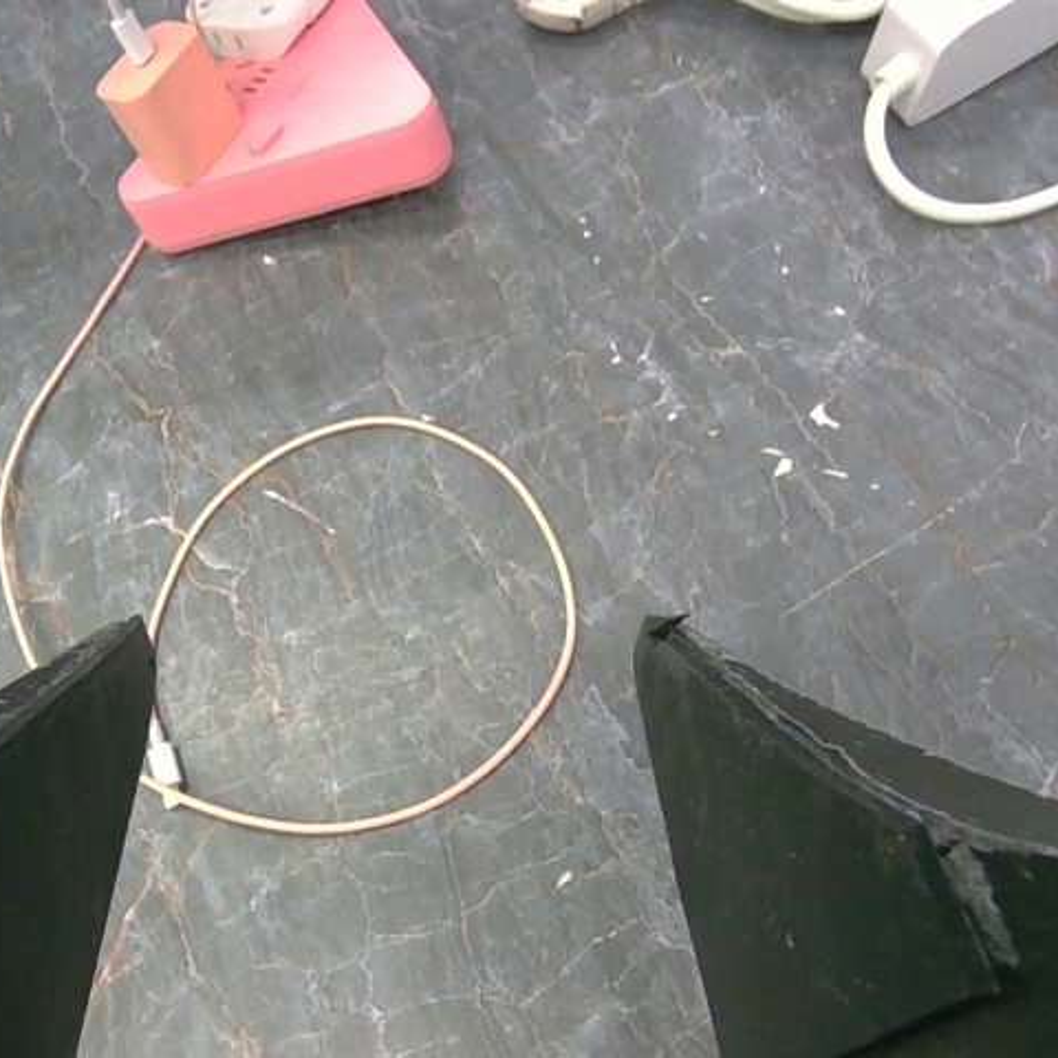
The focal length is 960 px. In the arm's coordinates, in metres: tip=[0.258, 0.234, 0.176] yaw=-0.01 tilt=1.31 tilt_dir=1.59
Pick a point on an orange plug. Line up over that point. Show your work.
Orange plug: at (170, 104)
Spot straight below the gripper: (458, 802)
Gap right in the image ≈ -0.096 m
Gap up in the image ≈ 0.243 m
Image right, in the arm's axes = (cos(yaw), sin(yaw)) = (cos(-0.01), sin(-0.01)) = (1.000, -0.010)
Image up, in the arm's axes = (-sin(yaw), cos(yaw)) = (0.010, 1.000)
Move = gap right × image right + gap up × image up = -0.096 × (1.000, -0.010) + 0.243 × (0.010, 1.000) = (-0.094, 0.244) m
New position = tip + move = (0.258, 0.234) + (-0.094, 0.244) = (0.164, 0.478) m
Distance to move = √((-0.094)² + 0.244²) = 0.261 m
Lined up before the move (within 0.02 m)? 0.261 ≥ 0.02, so no
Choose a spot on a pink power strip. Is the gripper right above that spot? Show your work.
Pink power strip: at (347, 142)
Spot straight below the gripper: (458, 802)
Gap right in the image ≈ -0.033 m
Gap up in the image ≈ 0.238 m
Image right, in the arm's axes = (cos(yaw), sin(yaw)) = (cos(-0.01), sin(-0.01)) = (1.000, -0.010)
Image up, in the arm's axes = (-sin(yaw), cos(yaw)) = (0.010, 1.000)
Move = gap right × image right + gap up × image up = -0.033 × (1.000, -0.010) + 0.238 × (0.010, 1.000) = (-0.031, 0.238) m
New position = tip + move = (0.258, 0.234) + (-0.031, 0.238) = (0.227, 0.472) m
Distance to move = √((-0.031)² + 0.238²) = 0.240 m
Lined up (within 0.02 m)? 0.240 ≥ 0.02, so no
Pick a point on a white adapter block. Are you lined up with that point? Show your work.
White adapter block: at (981, 42)
Spot straight below the gripper: (458, 802)
Gap right in the image ≈ 0.202 m
Gap up in the image ≈ 0.259 m
Image right, in the arm's axes = (cos(yaw), sin(yaw)) = (cos(-0.01), sin(-0.01)) = (1.000, -0.010)
Image up, in the arm's axes = (-sin(yaw), cos(yaw)) = (0.010, 1.000)
Move = gap right × image right + gap up × image up = 0.202 × (1.000, -0.010) + 0.259 × (0.010, 1.000) = (0.205, 0.257) m
New position = tip + move = (0.258, 0.234) + (0.205, 0.257) = (0.463, 0.491) m
Distance to move = √(0.205² + 0.257²) = 0.329 m
Lined up (within 0.02 m)? 0.329 ≥ 0.02, so no
